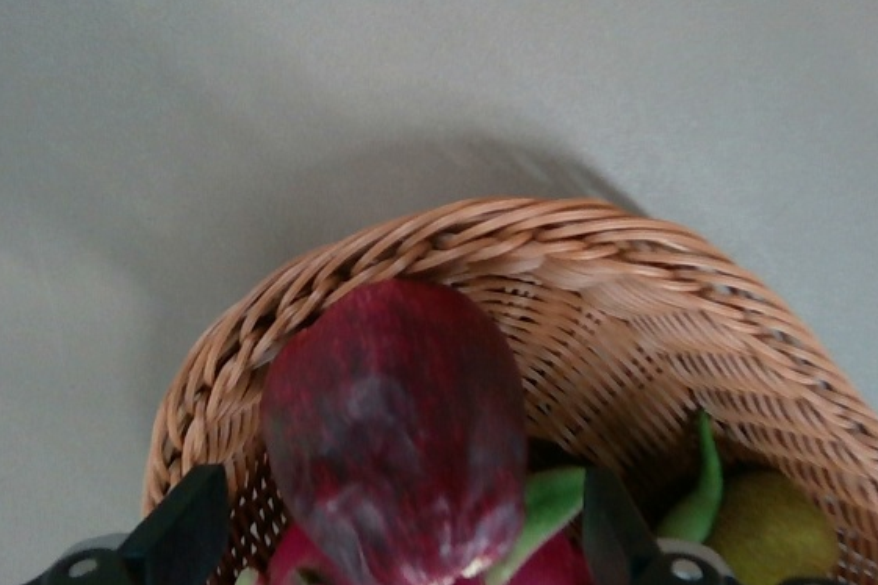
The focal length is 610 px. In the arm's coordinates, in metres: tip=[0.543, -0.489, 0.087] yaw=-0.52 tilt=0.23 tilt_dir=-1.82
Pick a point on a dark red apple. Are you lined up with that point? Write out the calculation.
Dark red apple: pixel (392, 462)
Spot straight below the gripper: (405, 501)
Error right in the image ≈ -0.002 m
Error up in the image ≈ 0.024 m
Image right, in the arm's axes = (cos(yaw), sin(yaw)) = (cos(-0.52), sin(-0.52)) = (0.868, -0.497)
Image up, in the arm's axes = (-sin(yaw), cos(yaw)) = (0.497, 0.868)
Move = error right × image right + error up × image up = -0.002 × (0.868, -0.497) + 0.024 × (0.497, 0.868) = (0.010, 0.022) m
Goal = tip + move = (0.543, -0.489) + (0.010, 0.022) = (0.553, -0.467) m
Length of the move = √(0.010² + 0.022²) = 0.024 m
Lined up (within 0.02 m)? 0.024 ≥ 0.02, so no
